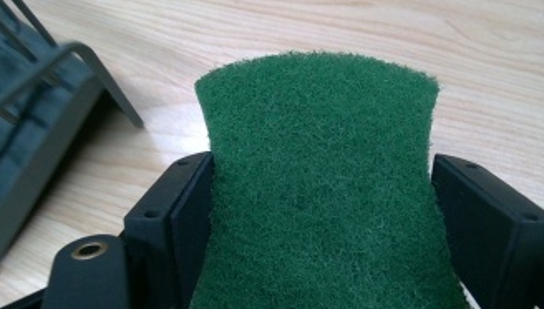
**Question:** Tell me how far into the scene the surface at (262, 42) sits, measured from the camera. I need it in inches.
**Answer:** 8 in

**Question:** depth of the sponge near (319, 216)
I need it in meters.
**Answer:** 0.09 m

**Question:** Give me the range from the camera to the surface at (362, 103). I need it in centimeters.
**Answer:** 10 cm

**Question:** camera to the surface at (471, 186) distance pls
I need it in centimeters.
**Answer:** 8 cm

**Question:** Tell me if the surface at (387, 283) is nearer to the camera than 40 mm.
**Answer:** No

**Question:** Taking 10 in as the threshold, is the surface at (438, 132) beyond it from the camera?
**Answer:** No

